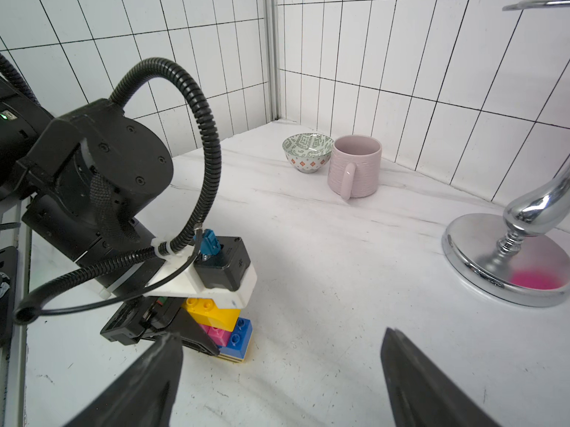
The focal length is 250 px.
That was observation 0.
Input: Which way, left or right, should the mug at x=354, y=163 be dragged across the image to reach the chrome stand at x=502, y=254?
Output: right
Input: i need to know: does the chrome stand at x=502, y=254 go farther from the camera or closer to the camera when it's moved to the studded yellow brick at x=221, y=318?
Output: closer
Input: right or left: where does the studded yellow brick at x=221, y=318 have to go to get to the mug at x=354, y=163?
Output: right
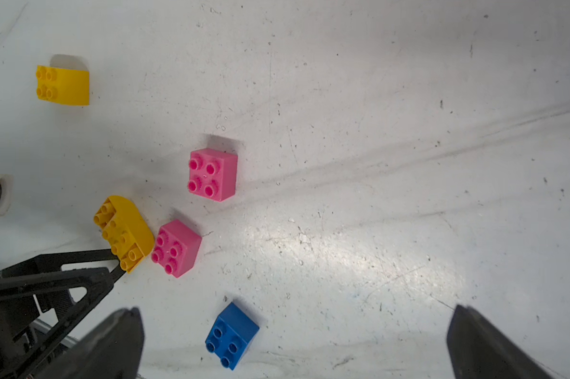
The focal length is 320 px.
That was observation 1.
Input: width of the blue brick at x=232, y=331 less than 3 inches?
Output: yes
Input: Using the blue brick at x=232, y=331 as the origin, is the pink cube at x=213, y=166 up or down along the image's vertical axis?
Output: up
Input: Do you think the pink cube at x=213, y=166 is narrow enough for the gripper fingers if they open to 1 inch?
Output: no
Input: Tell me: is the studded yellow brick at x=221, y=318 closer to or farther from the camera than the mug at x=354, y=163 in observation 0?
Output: closer
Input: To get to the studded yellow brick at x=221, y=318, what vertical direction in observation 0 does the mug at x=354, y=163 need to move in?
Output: down
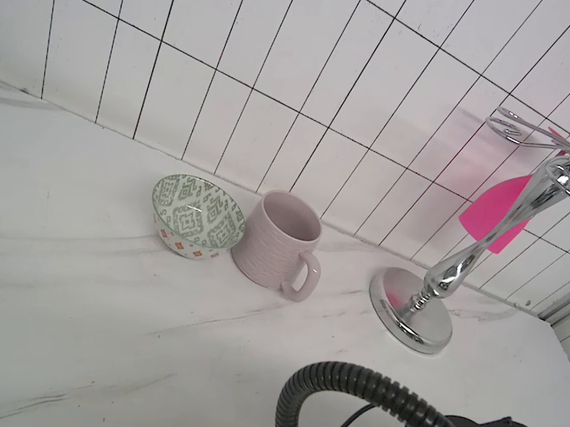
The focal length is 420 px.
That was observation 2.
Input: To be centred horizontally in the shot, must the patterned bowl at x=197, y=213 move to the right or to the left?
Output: right
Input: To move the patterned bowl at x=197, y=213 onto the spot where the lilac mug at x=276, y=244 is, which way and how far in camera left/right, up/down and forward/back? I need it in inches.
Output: 3.9 to the right / 1.5 down / 1.1 back
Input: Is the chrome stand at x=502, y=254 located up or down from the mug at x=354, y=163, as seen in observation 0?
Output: down
